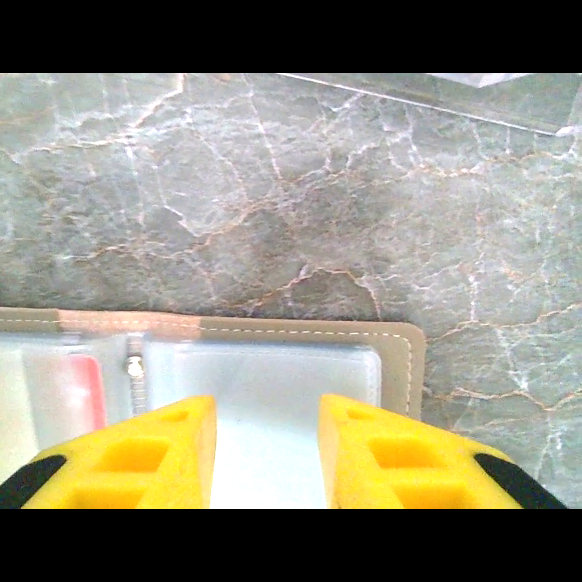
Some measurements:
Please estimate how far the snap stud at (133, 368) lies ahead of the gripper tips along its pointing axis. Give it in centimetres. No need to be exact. 2
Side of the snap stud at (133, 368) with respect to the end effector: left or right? left
